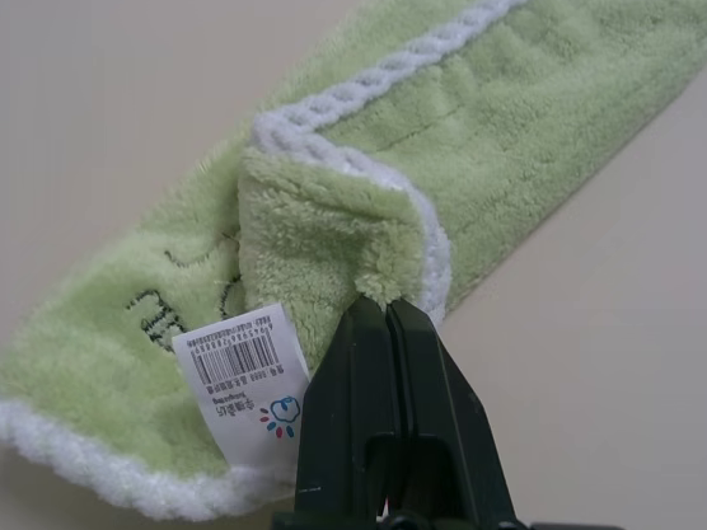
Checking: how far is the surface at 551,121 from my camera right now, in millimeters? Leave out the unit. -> 155
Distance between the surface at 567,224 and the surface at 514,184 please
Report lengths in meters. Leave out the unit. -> 0.033
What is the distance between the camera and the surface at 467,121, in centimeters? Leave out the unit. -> 15.4
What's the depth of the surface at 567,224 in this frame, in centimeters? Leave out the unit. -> 17.1
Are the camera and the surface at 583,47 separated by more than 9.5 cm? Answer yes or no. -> Yes
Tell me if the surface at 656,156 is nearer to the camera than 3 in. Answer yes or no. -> No
